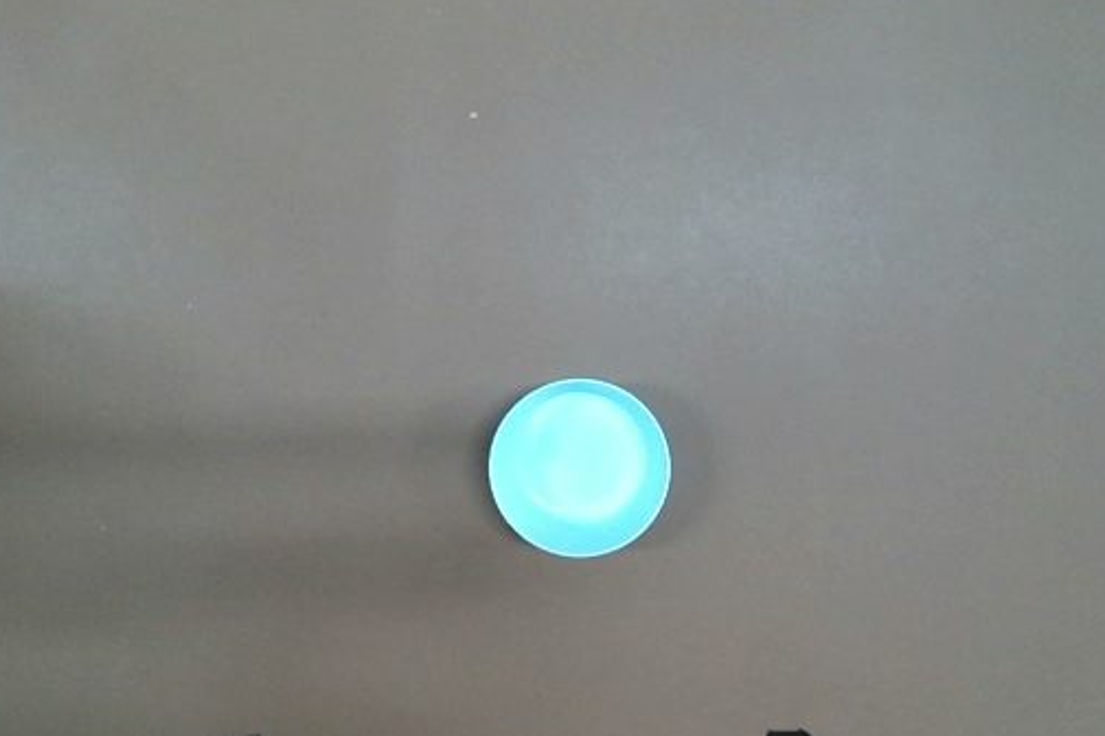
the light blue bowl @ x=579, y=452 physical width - 12 cm
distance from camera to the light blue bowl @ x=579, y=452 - 60 cm
